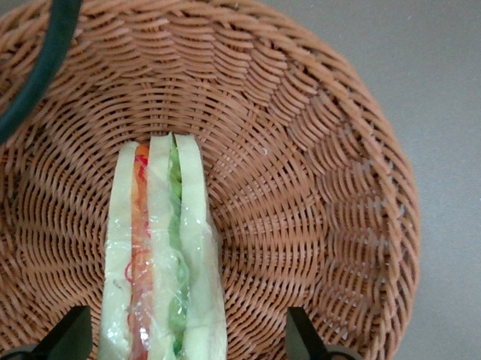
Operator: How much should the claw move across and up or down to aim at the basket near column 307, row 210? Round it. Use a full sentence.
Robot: Aligning the claw with the basket in the gripper's frame takes 7 cm right and 4 cm up.
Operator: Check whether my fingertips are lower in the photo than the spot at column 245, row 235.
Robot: Yes.
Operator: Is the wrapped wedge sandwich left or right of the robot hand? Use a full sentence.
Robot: In this image, the wrapped wedge sandwich sits on the gripper's left.
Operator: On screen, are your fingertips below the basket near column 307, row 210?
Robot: Yes.
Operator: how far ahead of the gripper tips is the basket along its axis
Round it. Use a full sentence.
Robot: Along where the gripper points, the separation between its tips and the basket is 6 cm.
